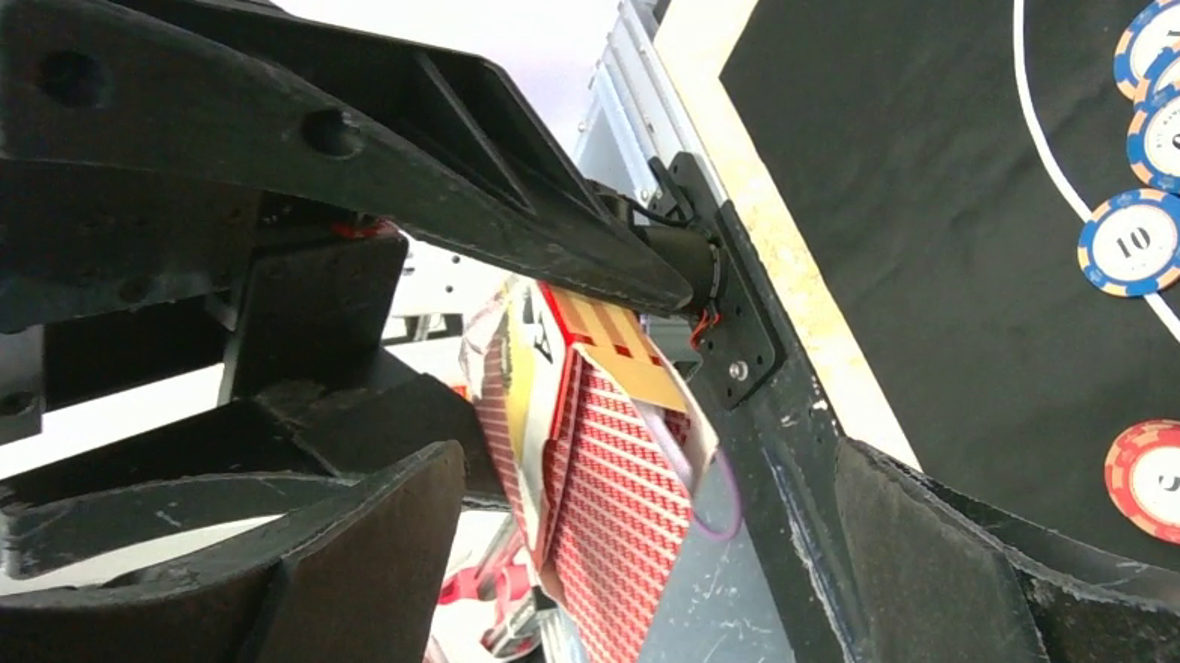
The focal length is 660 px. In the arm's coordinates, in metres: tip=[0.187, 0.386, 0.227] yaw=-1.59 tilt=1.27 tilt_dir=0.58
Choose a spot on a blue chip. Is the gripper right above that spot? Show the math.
Blue chip: pixel (1138, 240)
Going straight down, the gripper lands at: (642, 486)
Gap right in the image: about 0.013 m
Gap up in the image: about 0.082 m
Image right, in the arm's axes = (cos(yaw), sin(yaw)) = (cos(-1.59), sin(-1.59)) = (-0.019, -1.000)
Image up, in the arm's axes = (-sin(yaw), cos(yaw)) = (1.000, -0.019)
Move = gap right * image right + gap up * image up = 0.013 * (-0.019, -1.000) + 0.082 * (1.000, -0.019) = (0.082, -0.015) m
Target = tip + move = (0.187, 0.386) + (0.082, -0.015) = (0.269, 0.371) m
Length of the move = sqrt(0.082^2 + (-0.015)^2) = 0.083 m
Lined up (within 0.02 m)? 0.083 >= 0.02, so no
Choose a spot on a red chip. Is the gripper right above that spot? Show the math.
Red chip: pixel (1177, 482)
Going straight down, the gripper lands at: (642, 486)
Gap right in the image: about 0.022 m
Gap up in the image: about -0.007 m
Image right, in the arm's axes = (cos(yaw), sin(yaw)) = (cos(-1.59), sin(-1.59)) = (-0.019, -1.000)
Image up, in the arm's axes = (-sin(yaw), cos(yaw)) = (1.000, -0.019)
Move = gap right * image right + gap up * image up = 0.022 * (-0.019, -1.000) + (-0.007) * (1.000, -0.019) = (-0.007, -0.022) m
Target = tip + move = (0.187, 0.386) + (-0.007, -0.022) = (0.180, 0.364) m
Length of the move = sqrt((-0.007)^2 + (-0.022)^2) = 0.023 m
Lined up (within 0.02 m)? 0.023 >= 0.02, so no
